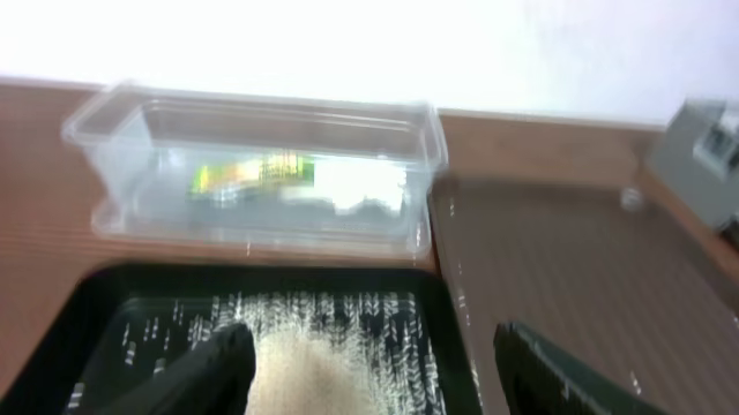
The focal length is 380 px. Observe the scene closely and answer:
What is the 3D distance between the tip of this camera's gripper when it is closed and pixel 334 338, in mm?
209

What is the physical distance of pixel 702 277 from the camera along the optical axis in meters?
0.388

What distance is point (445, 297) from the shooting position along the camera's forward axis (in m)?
0.298

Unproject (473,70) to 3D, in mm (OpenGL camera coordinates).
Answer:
(162, 219, -596)

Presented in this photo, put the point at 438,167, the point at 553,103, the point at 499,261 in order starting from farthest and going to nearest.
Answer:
the point at 553,103 → the point at 499,261 → the point at 438,167

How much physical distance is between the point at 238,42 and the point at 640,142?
663mm

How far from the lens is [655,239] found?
430 mm

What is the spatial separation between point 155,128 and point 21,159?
0.158 m

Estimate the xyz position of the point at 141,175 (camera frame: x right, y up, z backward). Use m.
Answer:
(-0.209, 0.029, -0.336)

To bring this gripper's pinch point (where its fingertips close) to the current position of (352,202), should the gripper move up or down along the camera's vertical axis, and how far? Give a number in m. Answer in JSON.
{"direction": "up", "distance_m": 0.040}

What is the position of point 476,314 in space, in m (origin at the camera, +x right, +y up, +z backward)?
(0.090, -0.092, -0.323)

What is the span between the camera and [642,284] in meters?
0.372

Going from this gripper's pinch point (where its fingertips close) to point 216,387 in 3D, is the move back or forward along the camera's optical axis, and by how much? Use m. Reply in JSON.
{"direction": "back", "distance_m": 0.021}

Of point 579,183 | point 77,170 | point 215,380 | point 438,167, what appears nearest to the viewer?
point 215,380

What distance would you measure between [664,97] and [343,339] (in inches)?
27.61

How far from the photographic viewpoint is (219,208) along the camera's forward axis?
0.375 metres

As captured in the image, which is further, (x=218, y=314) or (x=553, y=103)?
(x=553, y=103)

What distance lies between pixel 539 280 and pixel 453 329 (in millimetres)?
128

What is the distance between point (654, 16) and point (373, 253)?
0.570 meters

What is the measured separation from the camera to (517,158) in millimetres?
537

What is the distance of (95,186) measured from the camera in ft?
1.310

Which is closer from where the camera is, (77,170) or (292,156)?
(292,156)

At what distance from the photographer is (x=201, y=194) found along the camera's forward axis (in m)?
0.375

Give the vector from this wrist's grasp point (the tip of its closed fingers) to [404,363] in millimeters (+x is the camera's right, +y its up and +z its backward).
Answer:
(25, -84, -187)

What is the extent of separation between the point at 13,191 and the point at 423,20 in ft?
1.764

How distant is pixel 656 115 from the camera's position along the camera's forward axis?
2.187ft

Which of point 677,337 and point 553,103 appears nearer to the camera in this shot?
point 677,337
